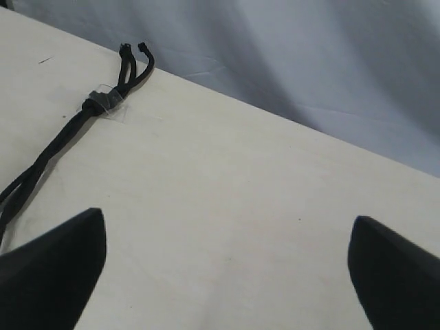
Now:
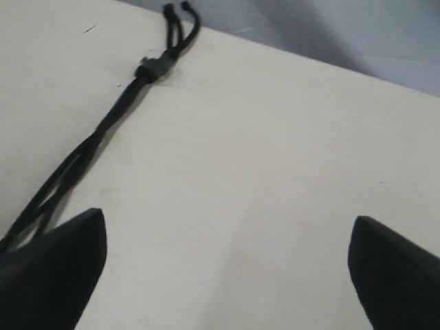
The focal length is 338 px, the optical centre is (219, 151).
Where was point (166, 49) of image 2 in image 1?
[116, 85]
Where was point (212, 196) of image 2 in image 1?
[146, 228]
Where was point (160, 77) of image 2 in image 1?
[107, 111]
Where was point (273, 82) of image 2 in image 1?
[217, 123]
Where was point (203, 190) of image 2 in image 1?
[138, 221]
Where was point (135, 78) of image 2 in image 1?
[81, 109]
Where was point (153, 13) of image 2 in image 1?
[109, 51]
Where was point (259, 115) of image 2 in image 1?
[200, 153]
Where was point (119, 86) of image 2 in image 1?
[65, 117]
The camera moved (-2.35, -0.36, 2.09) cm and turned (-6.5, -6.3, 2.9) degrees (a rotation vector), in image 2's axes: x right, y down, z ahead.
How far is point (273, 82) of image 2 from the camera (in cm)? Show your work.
Same point in image 1: (217, 123)
Lens distortion: small
Corrected for the turn = (217, 123) rotated by (6.5, 6.3, -2.9) degrees = (252, 83)
Disparity in x = 252 - 273 = -21 px
Pixels from centre = 252 - 219 = 33 px
Depth = (focal length × move right - pixels from centre × move ahead) / disparity = (338 × (-2.35) - 33 × 2.09) / (-21) = (-794.3 - 68.97) / (-21) = -863.27 / (-21) = 41.1 cm
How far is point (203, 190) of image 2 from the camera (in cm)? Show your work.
Same point in image 1: (138, 221)
Lens distortion: small
Corrected for the turn = (138, 221) rotated by (6.5, 6.3, -2.9) degrees = (180, 184)
Disparity in x = 180 - 203 = -23 px
Pixels from centre = 180 - 219 = -39 px
Depth = (focal length × move right - pixels from centre × move ahead) / disparity = (338 × (-2.35) - (-39) × 2.09) / (-23) = (-794.3 - (-81.51)) / (-23) = -712.79 / (-23) = 31.0 cm
